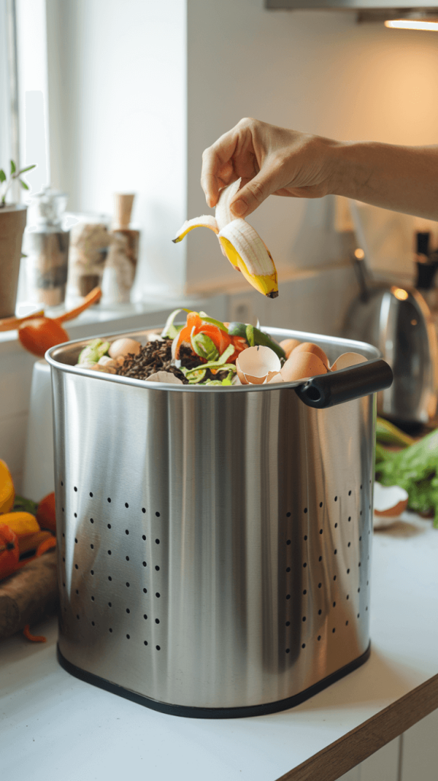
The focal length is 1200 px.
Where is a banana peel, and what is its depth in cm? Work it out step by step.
Position in the image: (238, 242)
Edge pixels: (216, 207), (277, 294)
Apparent size = √((277 − 216)² + (294 − 207)²) = 106 px
Physical size ≈ 9.1 cm
Depth = focal length × physical size / apparent size = 1200 × 9.1 / 106 = 103.0 cm
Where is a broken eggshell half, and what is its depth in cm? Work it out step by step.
Position in the image: (388, 503)
Edge pixels: (380, 528), (394, 486)
Apparent size = √((394 − 380)² + (528 − 486)²) = 44 px
Physical size ≈ 5.2 cm
Depth = focal length × physical size / apparent size = 1200 × 5.2 / 44 = 141.8 cm
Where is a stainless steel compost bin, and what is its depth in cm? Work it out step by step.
Position in the image: (214, 534)
Edge pixels: (193, 715), (271, 331)
Apparent size = √((271 − 193)² + (715 − 331)²) = 392 px
Physical size ≈ 33.0 cm
Depth = focal length × physical size / apparent size = 1200 × 33.0 / 392 = 101.0 cm
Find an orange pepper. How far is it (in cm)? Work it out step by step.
Position in the image: (212, 334)
Edge pixels: (181, 328), (246, 348)
Apparent size = √((246 − 181)² + (348 − 328)²) = 68 px
Physical size ≈ 6.2 cm
Depth = focal length × physical size / apparent size = 1200 × 6.2 / 68 = 109.4 cm
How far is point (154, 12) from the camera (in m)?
1.562
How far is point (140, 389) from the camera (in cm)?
96.8
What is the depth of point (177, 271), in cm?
165.7
